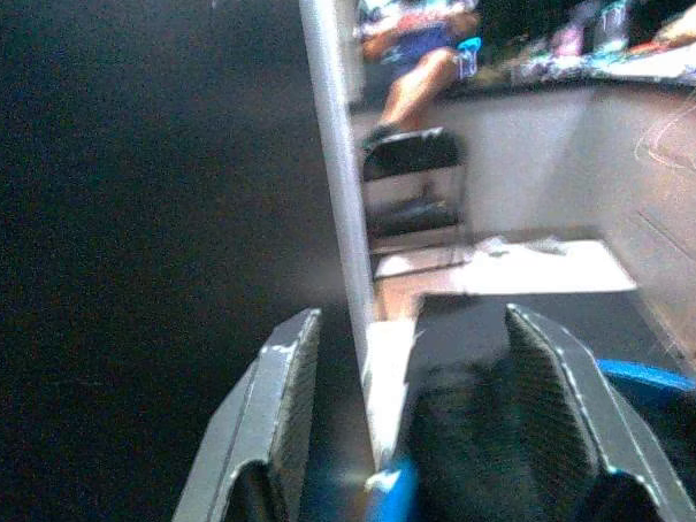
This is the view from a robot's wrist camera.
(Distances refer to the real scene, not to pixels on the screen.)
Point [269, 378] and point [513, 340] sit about two inches from each other.
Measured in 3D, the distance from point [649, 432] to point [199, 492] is three inches.
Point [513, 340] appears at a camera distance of four inches.
